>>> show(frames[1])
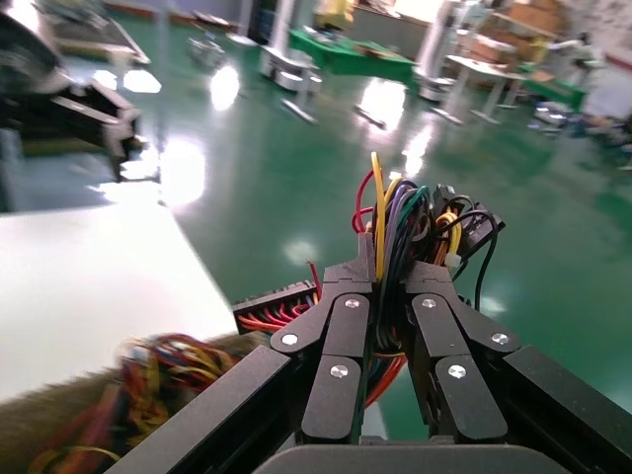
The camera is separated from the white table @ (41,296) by 0.83 meters.
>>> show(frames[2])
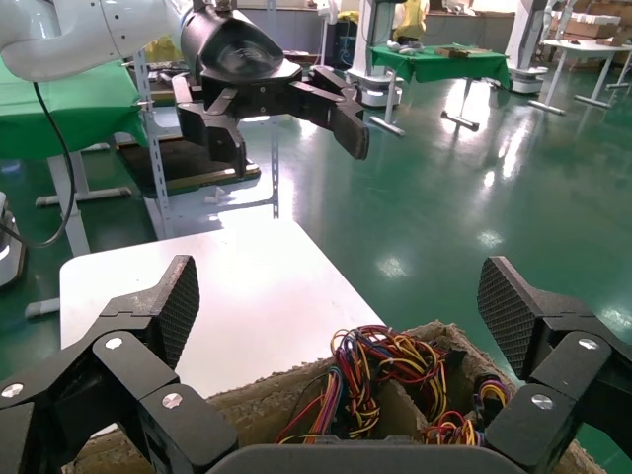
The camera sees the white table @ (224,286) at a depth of 0.91 meters.
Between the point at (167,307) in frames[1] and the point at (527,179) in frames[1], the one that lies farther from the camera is the point at (527,179) in frames[1].
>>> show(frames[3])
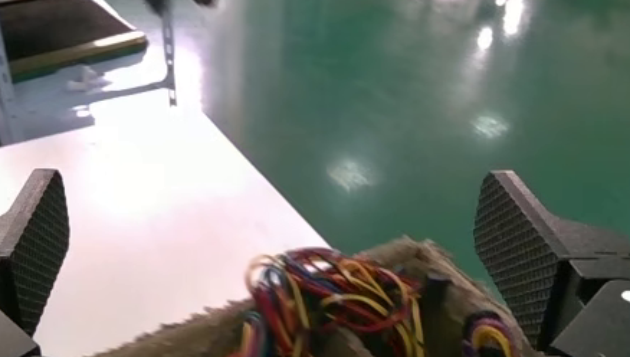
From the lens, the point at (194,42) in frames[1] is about 4.56 meters away.
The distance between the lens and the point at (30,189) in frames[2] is 2.56 meters.
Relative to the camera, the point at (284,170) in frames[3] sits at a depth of 2.08 meters.
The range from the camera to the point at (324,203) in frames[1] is 2.49 meters.
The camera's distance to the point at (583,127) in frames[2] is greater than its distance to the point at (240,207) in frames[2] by 2.04 meters.
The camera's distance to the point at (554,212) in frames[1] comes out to 3.14 meters.
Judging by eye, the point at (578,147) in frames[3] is 2.31 meters from the camera.
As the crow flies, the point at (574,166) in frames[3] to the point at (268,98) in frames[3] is 1.10 meters.
